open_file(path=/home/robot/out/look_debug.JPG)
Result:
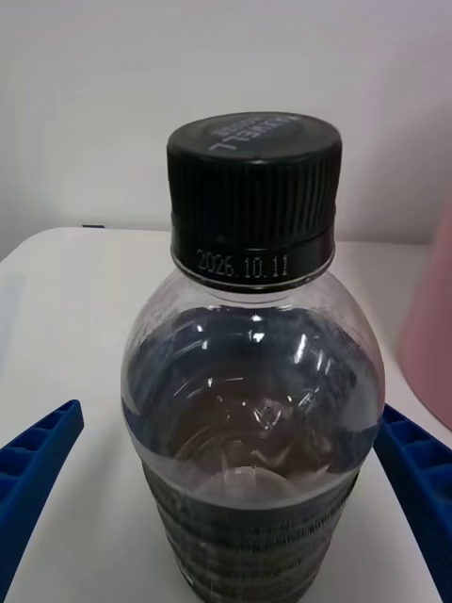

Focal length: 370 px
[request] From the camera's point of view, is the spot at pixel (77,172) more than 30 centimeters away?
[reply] Yes
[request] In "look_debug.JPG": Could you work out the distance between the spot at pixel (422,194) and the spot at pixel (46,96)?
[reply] roughly 36.2 centimeters
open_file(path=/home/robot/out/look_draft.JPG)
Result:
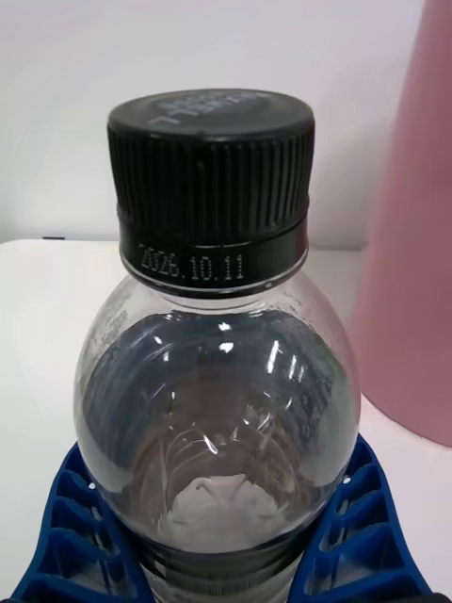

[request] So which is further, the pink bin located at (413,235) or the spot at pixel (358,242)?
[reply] Looks like the spot at pixel (358,242).
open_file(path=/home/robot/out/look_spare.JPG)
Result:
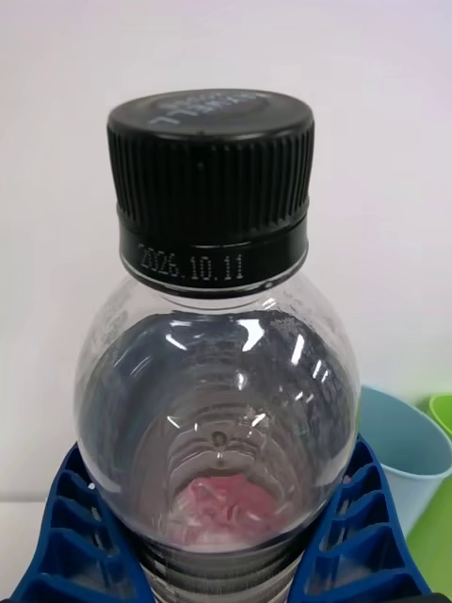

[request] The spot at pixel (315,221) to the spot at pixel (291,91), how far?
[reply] About 13.4 centimeters, straight-line.
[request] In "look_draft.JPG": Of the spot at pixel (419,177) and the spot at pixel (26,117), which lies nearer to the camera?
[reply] The spot at pixel (419,177) is closest.
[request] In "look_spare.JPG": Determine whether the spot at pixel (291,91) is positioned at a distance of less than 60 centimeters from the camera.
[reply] Yes
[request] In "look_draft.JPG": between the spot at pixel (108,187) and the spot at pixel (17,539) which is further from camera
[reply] The farther one is the spot at pixel (108,187).
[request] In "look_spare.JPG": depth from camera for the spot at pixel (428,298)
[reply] Somewhere near 48.4 centimeters.
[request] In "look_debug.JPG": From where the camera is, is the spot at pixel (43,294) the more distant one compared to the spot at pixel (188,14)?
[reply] Yes
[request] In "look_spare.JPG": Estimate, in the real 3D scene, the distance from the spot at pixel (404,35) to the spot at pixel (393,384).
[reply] Roughly 42.2 centimeters in a straight line.
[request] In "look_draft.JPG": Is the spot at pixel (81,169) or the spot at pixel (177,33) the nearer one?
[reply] It looks like the spot at pixel (177,33) is nearer.
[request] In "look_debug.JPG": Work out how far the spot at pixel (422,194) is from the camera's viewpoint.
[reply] It's roughly 34.1 centimeters from the lens.
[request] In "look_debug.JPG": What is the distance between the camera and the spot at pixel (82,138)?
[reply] I'd say 36.3 centimeters.
